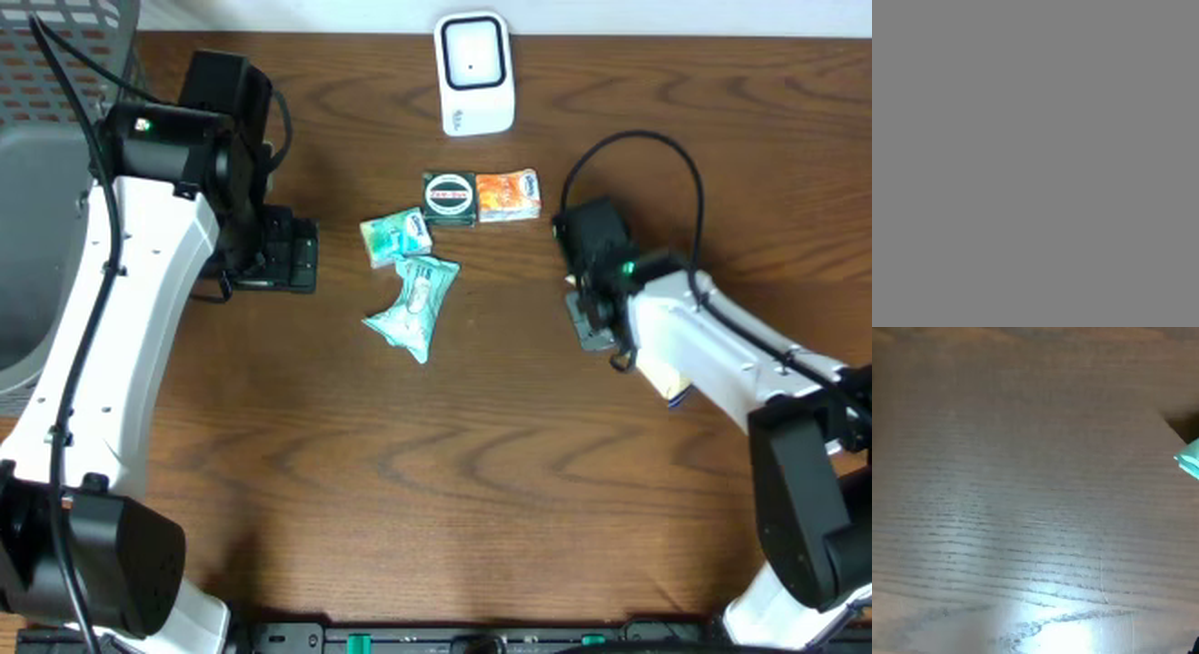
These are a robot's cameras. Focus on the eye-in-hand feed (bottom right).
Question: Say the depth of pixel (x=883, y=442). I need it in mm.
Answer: 266mm.

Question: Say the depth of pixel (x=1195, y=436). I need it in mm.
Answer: 271mm.

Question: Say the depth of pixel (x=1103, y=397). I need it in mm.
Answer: 264mm.

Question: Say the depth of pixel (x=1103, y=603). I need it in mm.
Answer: 301mm.

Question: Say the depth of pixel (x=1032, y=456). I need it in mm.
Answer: 271mm.

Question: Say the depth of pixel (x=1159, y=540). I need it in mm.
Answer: 289mm.

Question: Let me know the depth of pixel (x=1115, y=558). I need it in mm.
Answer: 292mm.

